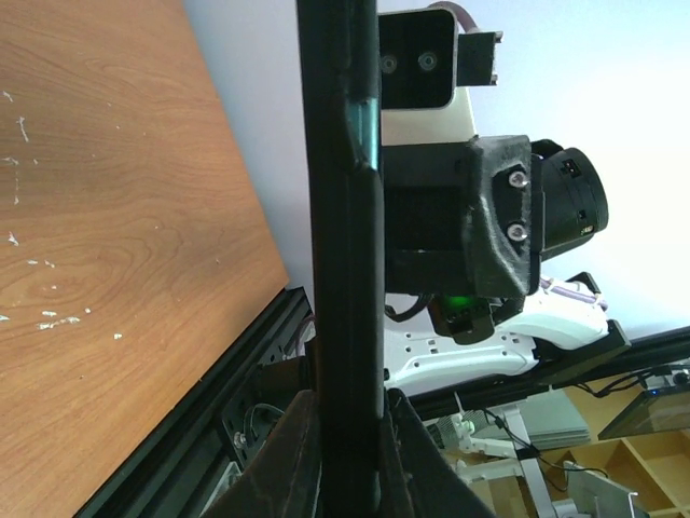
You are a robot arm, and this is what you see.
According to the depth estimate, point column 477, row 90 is 0.670 m from the camera.
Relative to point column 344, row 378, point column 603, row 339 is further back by 0.361 m.
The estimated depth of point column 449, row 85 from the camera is 0.193 m.
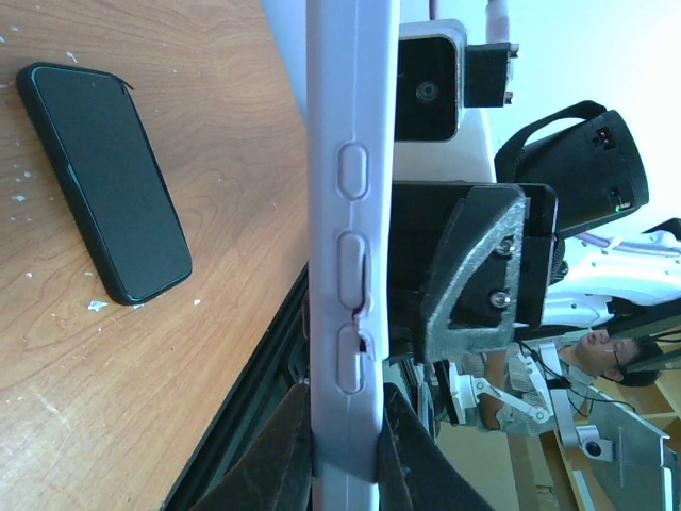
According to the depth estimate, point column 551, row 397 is 0.785 m from the camera.
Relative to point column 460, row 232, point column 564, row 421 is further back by 0.642 m.
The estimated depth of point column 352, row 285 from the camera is 0.062 m.
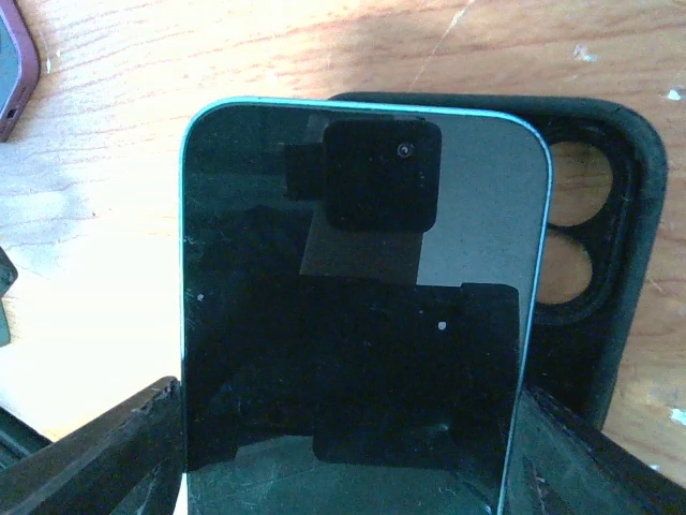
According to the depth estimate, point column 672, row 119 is 0.075 m from the camera.
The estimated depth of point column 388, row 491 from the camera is 0.089 m.
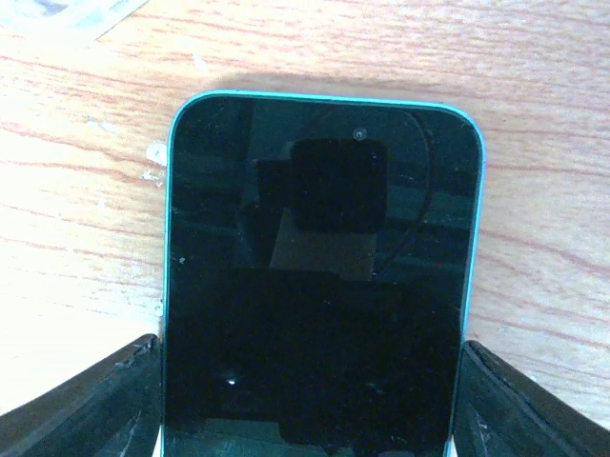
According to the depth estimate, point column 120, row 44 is 0.090 m from the camera.
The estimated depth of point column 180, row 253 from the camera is 0.088 m.
